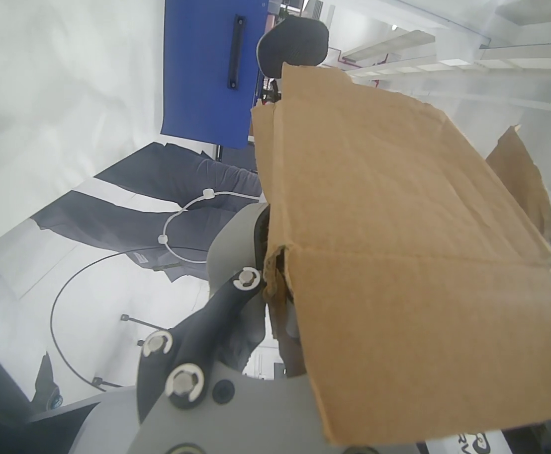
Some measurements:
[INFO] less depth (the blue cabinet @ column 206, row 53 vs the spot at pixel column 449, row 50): blue cabinet @ column 206, row 53
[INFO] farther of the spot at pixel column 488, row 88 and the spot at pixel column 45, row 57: spot at pixel column 488, row 88
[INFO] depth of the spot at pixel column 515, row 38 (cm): 462
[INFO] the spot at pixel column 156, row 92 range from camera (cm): 45
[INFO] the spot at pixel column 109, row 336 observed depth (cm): 172
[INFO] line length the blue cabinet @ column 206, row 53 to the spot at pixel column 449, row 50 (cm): 745
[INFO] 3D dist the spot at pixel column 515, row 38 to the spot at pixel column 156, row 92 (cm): 800
